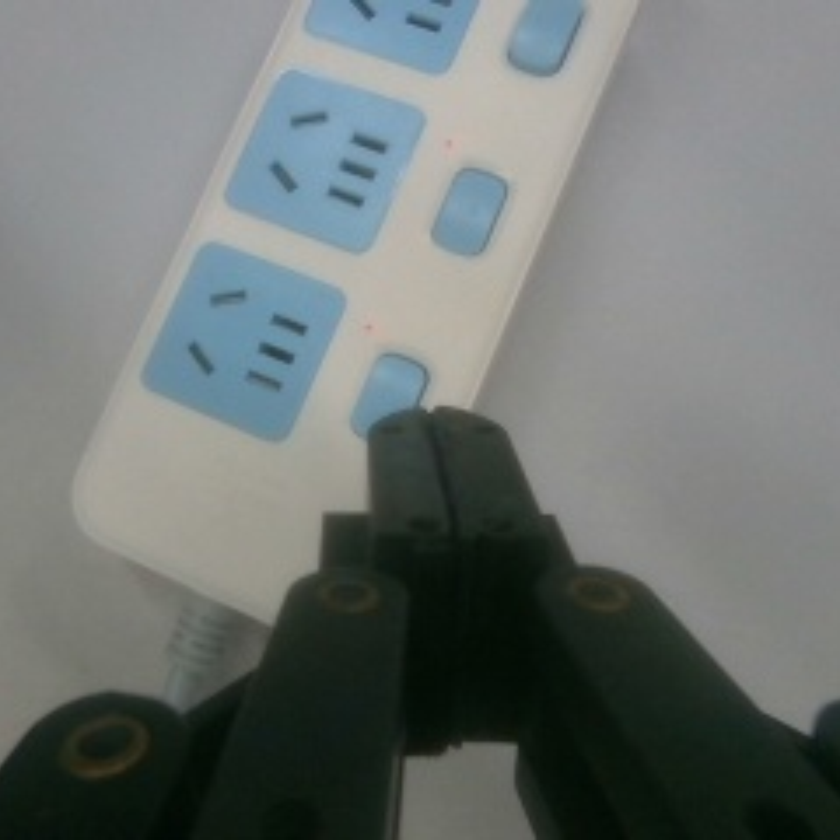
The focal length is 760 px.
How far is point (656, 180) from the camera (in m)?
0.18
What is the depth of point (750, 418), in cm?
17.4
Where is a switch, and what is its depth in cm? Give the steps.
Pixel: (481, 190)
Edge pixels: (451, 250), (488, 175)
Apparent size = sqrt((488 - 451)^2 + (250 - 175)^2) = 84 px
Actual size: about 1.8 cm
Distance from the camera = focal length * actual size / apparent size = 760 * 1.8 / 84 = 16.3 cm
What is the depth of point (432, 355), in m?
0.15
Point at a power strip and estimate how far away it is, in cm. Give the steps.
Pixel: (323, 323)
Edge pixels: (205, 199), (497, 334)
Apparent size = sqrt((497 - 205)^2 + (334 - 199)^2) = 322 px
Actual size: about 6.7 cm
Distance from the camera = focal length * actual size / apparent size = 760 * 6.7 / 322 = 15.8 cm
